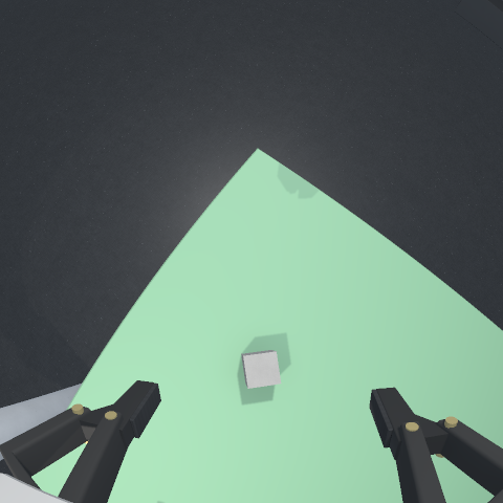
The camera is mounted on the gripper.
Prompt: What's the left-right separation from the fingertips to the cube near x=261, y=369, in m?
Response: Left: 0.019 metres.

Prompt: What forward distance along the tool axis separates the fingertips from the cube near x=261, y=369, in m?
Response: 0.197 metres.

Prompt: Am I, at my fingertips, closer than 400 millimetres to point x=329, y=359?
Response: Yes.

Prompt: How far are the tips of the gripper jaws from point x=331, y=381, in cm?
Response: 28.3 centimetres.

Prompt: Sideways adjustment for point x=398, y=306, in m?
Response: Right: 0.159 metres.

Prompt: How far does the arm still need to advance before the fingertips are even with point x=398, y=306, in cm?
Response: 29.4 centimetres.

